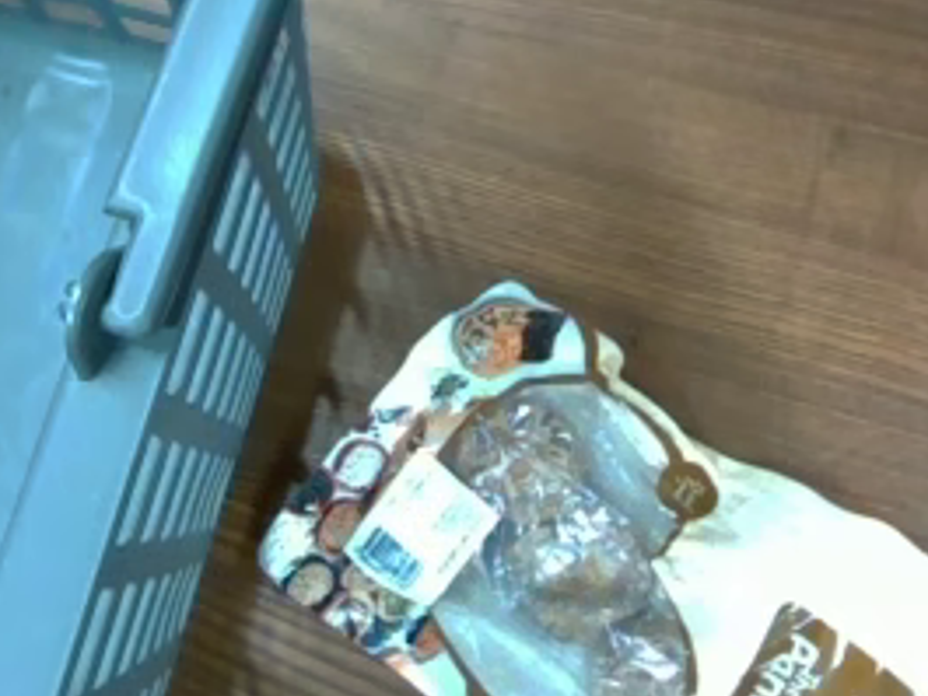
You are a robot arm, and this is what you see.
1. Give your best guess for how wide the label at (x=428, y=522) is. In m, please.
0.038 m
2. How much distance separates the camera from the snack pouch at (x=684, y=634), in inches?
15.8 in
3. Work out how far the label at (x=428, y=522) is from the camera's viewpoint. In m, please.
0.419 m
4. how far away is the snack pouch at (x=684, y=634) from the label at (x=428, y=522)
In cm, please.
9.9 cm
